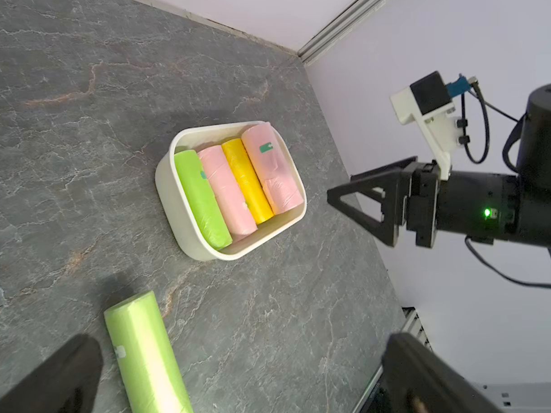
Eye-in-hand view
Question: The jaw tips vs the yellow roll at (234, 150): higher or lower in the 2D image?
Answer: Lower.

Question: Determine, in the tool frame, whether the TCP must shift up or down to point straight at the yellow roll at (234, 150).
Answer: down

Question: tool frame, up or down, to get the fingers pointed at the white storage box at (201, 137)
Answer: down

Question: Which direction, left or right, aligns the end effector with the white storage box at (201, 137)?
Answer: left

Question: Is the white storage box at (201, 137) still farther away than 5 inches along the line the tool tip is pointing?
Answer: Yep.

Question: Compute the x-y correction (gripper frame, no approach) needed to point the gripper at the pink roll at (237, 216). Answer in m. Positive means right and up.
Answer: [0.003, -0.140]

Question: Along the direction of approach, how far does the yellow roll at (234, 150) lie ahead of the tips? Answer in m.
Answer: 0.349

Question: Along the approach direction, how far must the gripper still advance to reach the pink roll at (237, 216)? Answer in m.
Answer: 0.282

